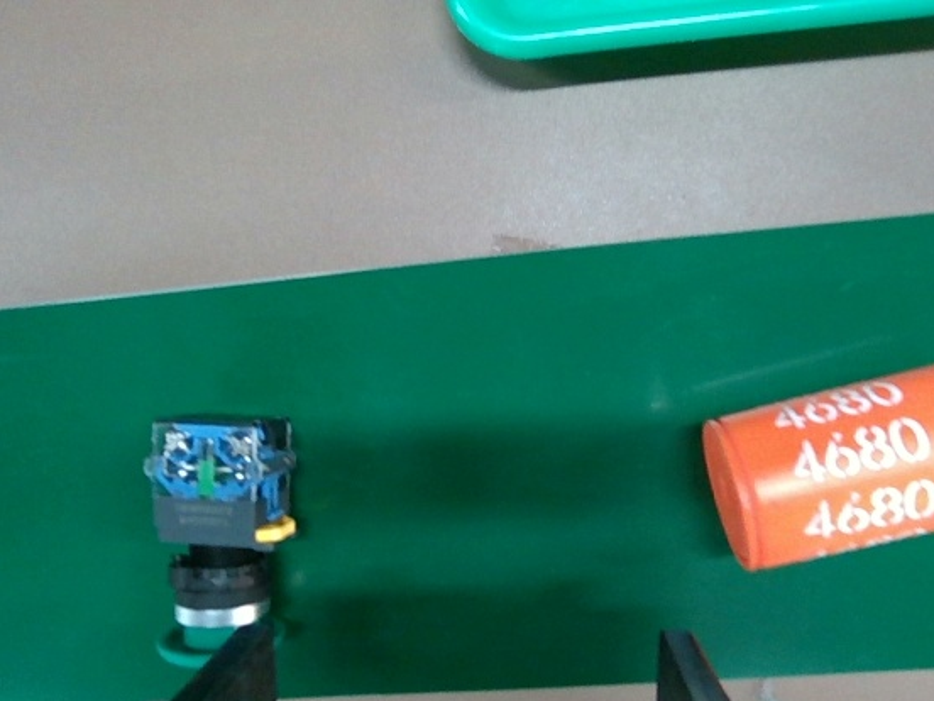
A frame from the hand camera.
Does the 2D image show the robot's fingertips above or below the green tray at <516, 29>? Below.
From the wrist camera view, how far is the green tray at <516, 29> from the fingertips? 8.6 inches.
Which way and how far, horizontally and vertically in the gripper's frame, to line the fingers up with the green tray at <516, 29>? Right 0.5 inches / up 7.5 inches.
